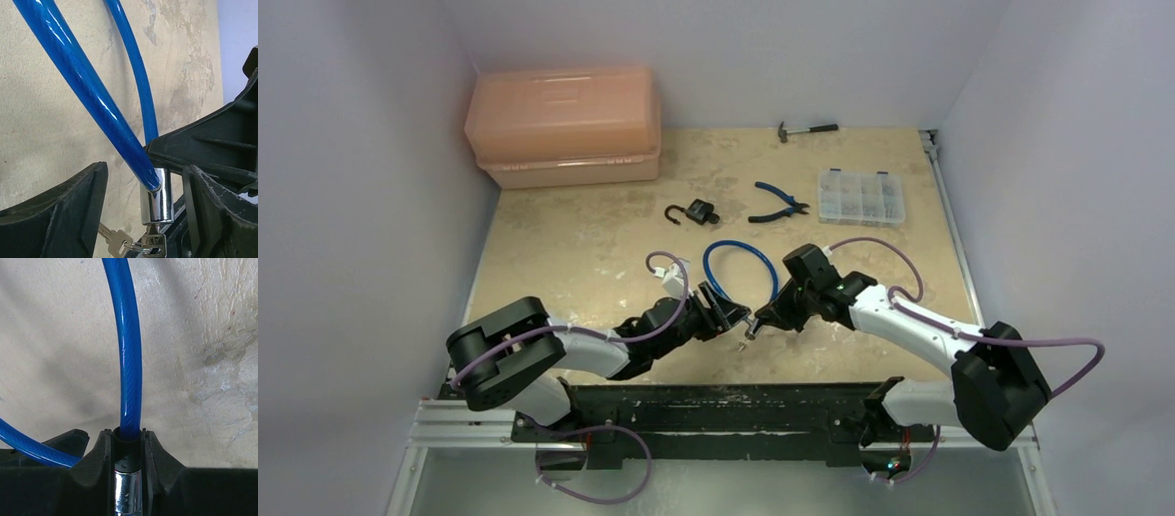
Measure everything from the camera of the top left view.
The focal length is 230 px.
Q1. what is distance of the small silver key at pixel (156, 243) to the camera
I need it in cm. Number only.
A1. 16.2

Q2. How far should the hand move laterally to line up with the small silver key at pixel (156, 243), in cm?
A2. right by 0.8

